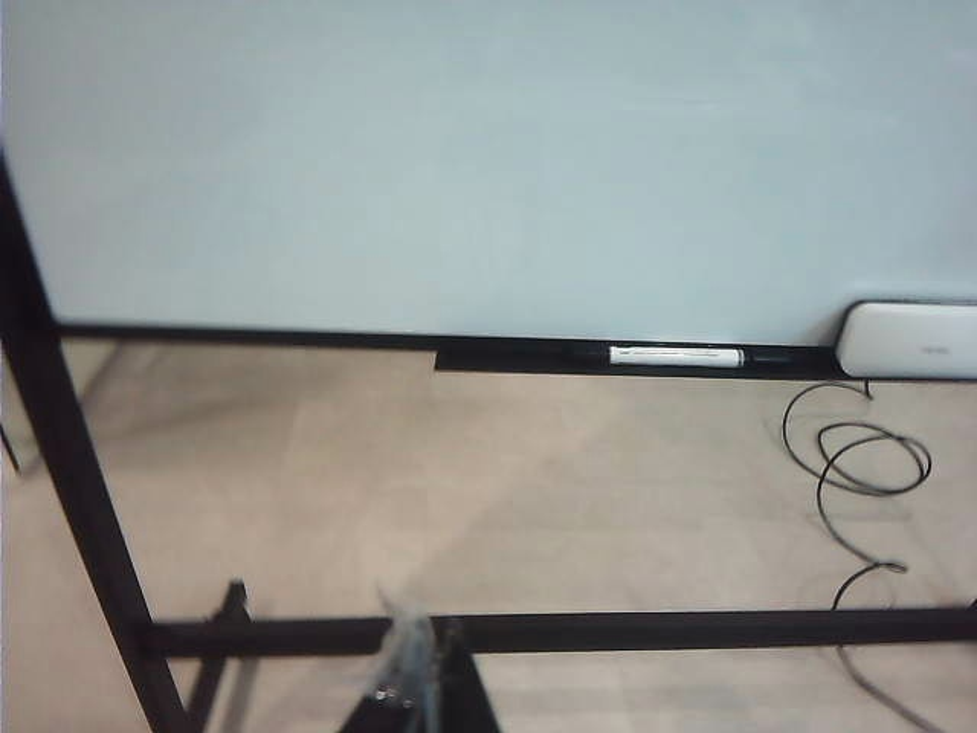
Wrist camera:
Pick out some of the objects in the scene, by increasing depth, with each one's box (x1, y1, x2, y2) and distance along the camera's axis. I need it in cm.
whiteboard: [3, 0, 977, 345], 49.6 cm
white electronic device: [837, 302, 977, 379], 54.4 cm

